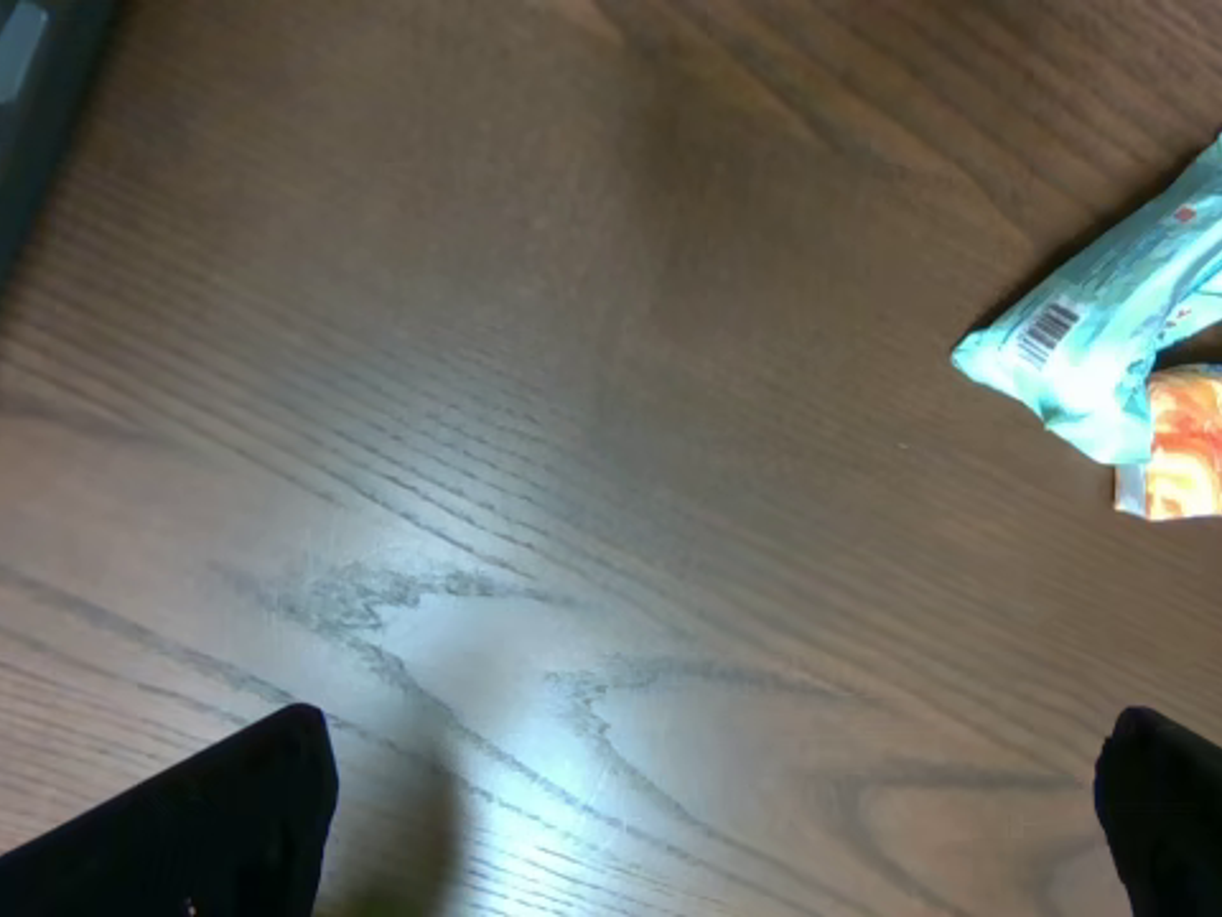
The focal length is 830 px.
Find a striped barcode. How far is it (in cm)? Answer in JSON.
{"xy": [1055, 319], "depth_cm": 27.8}
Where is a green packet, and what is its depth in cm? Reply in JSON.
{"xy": [1213, 255], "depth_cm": 26.1}
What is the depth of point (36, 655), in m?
0.28
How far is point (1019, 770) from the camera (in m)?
0.34
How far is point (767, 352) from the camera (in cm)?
29.4
